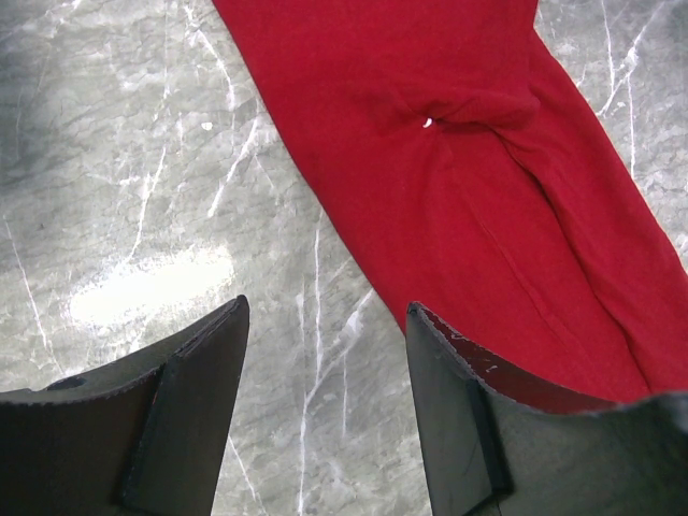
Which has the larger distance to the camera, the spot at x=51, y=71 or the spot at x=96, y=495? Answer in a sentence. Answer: Between the spot at x=51, y=71 and the spot at x=96, y=495, the greater distance from the camera belongs to the spot at x=51, y=71.
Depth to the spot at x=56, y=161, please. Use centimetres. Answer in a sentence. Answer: Relative to the camera, the spot at x=56, y=161 sits at a depth of 27.8cm.
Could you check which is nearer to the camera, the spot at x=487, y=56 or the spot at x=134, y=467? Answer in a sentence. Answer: Weighing the spot at x=487, y=56 against the spot at x=134, y=467 for camera distance, the nearer is the spot at x=134, y=467.
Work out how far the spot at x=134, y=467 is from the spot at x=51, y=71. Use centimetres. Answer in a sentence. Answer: Between the spot at x=134, y=467 and the spot at x=51, y=71, the distance is 31.4cm.
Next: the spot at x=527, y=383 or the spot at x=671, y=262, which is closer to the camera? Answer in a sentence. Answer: Measured from the camera, the closer of the spot at x=527, y=383 and the spot at x=671, y=262 is the spot at x=527, y=383.
